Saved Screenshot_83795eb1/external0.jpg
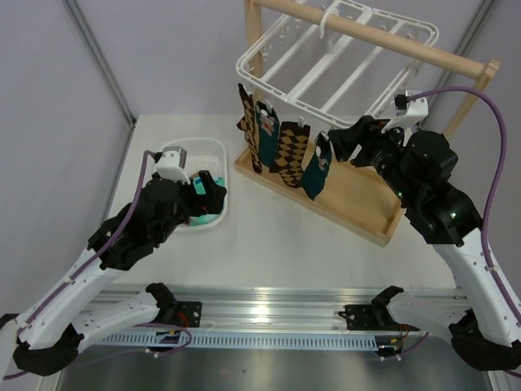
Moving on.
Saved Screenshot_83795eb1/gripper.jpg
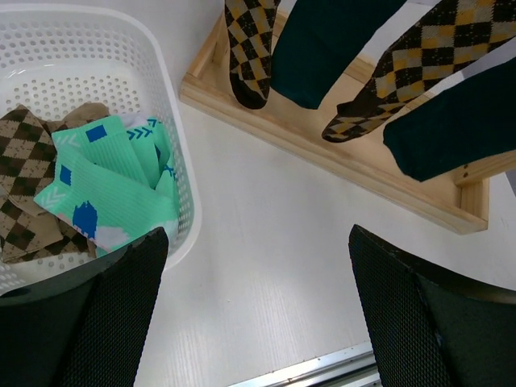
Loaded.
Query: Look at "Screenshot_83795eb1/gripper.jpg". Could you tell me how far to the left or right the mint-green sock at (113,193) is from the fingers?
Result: left 16.0cm
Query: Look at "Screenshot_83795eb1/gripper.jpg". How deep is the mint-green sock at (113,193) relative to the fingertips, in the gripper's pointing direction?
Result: 14.0cm
